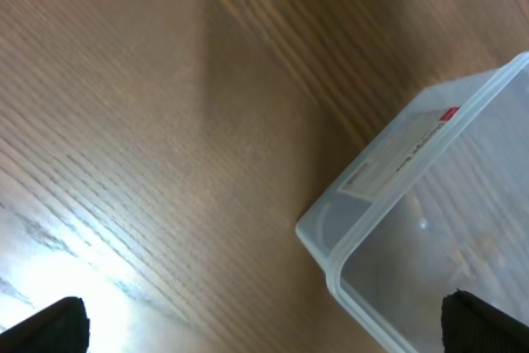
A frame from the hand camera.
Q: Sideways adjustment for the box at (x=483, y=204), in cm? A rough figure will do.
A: Right 19 cm.
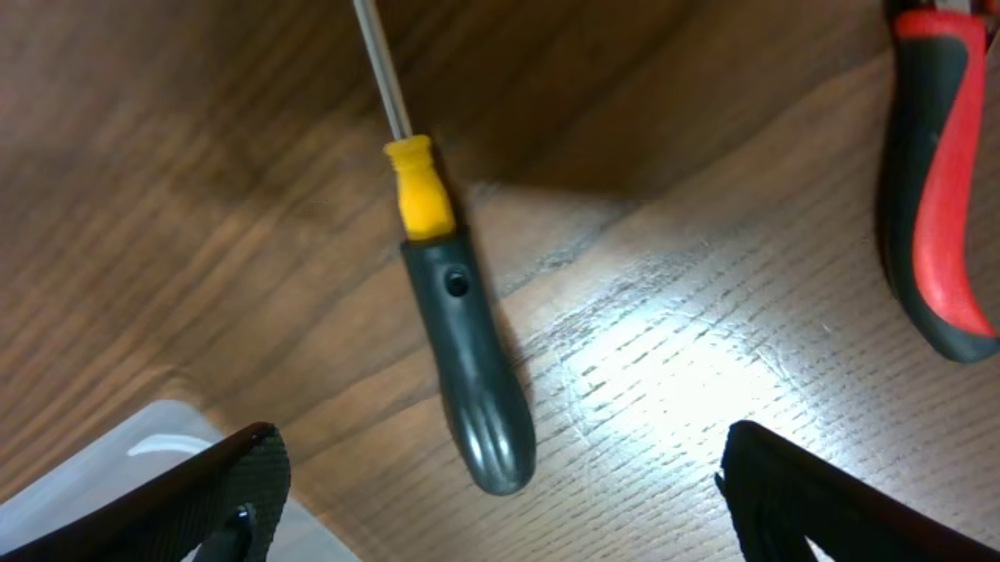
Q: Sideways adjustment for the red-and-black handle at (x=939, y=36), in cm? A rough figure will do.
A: Right 9 cm.
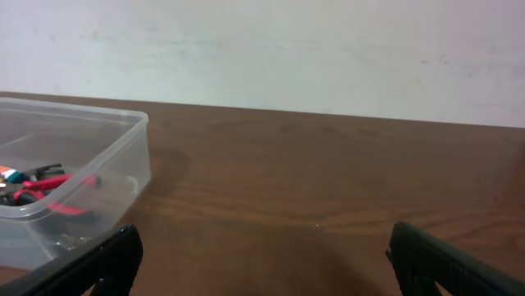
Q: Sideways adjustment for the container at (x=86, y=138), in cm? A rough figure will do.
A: Left 24 cm.
